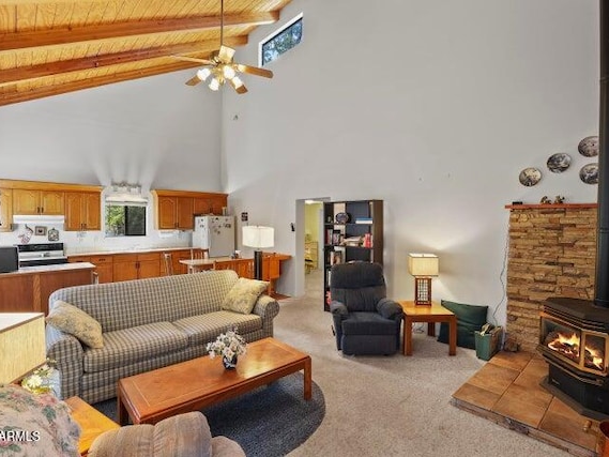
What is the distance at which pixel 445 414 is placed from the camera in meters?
2.73

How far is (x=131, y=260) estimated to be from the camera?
705cm

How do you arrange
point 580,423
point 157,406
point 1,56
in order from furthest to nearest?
1. point 1,56
2. point 580,423
3. point 157,406

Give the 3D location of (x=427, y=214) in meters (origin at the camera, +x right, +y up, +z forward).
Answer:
(1.75, 0.20, 4.76)

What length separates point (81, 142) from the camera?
6898 millimetres

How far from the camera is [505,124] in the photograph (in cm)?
401

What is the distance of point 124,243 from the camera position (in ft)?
24.4

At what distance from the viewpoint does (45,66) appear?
502cm

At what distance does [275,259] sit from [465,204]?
372cm

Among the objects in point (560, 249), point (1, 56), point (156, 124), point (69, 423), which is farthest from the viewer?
point (156, 124)

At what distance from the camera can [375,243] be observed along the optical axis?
517 centimetres

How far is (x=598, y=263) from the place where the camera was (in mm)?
2805

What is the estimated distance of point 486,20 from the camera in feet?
13.5

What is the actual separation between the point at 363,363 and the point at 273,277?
3458mm

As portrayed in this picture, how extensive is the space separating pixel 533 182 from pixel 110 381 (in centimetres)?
475

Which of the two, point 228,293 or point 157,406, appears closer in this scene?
point 157,406

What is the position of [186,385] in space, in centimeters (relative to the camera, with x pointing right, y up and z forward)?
(-84, -112, 238)

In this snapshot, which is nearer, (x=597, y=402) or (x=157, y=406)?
(x=157, y=406)

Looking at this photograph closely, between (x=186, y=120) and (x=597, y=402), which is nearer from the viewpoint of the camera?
(x=597, y=402)

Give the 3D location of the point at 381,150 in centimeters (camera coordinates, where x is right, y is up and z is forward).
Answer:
(121, 122, 525)

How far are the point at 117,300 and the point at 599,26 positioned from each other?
17.4ft

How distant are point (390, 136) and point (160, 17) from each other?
12.6 feet

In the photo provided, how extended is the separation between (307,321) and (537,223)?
330cm
